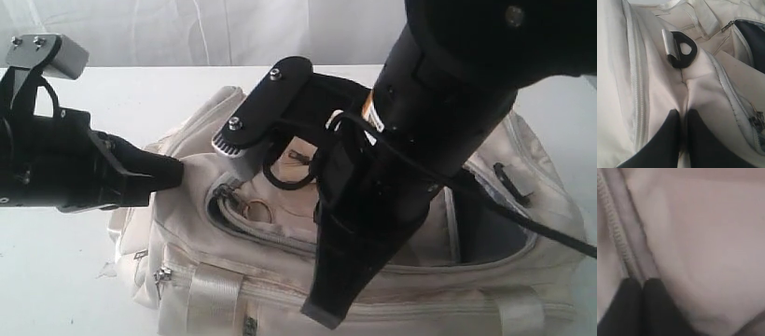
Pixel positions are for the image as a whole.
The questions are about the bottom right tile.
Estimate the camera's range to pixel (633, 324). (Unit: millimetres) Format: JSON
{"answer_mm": 95}
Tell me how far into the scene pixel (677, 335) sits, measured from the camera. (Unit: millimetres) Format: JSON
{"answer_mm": 87}
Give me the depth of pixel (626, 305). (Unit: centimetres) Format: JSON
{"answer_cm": 10.3}
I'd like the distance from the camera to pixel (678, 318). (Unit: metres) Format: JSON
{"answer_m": 0.092}
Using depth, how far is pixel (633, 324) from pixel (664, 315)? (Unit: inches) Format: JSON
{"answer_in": 0.3}
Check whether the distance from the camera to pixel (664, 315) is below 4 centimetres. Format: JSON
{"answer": false}
